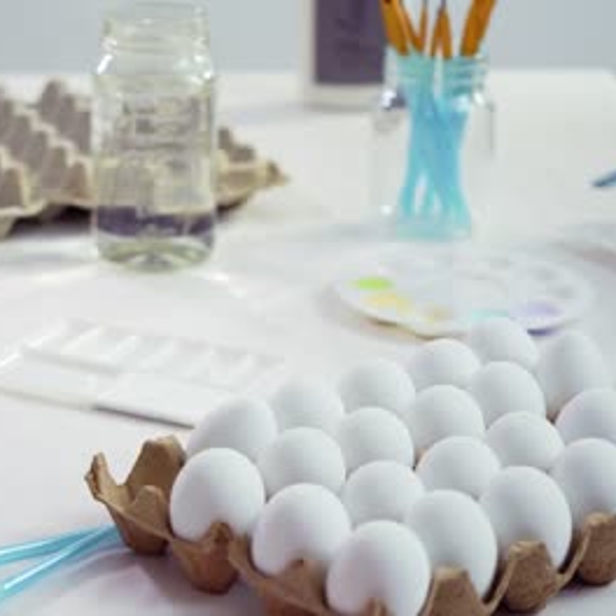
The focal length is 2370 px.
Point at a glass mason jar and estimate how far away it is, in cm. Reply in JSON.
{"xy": [432, 148], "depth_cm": 156.6}
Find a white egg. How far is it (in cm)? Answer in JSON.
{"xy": [456, 535], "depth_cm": 107.5}
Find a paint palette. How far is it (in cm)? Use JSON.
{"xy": [127, 372], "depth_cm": 135.6}
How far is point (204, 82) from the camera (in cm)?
154.3
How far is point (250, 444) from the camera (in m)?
1.154
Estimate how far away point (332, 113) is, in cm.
190.8
